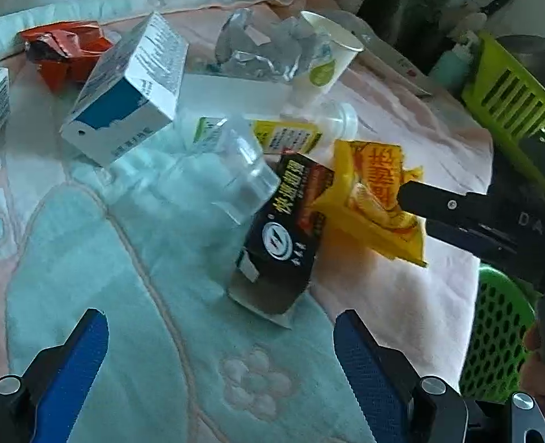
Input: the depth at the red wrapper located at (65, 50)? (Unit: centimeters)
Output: 23.2 cm
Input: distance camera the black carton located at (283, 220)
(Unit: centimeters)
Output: 21.4 cm
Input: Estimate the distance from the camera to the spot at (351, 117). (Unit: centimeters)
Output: 29.5 cm
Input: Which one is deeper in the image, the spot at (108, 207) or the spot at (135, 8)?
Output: The spot at (135, 8)
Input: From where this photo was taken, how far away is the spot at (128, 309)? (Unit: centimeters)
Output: 16.1 cm
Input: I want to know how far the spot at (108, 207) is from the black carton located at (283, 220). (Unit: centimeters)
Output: 10.7 cm
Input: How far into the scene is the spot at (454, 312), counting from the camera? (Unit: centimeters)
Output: 24.4 cm
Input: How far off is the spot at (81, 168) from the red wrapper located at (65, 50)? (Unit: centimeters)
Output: 12.8 cm
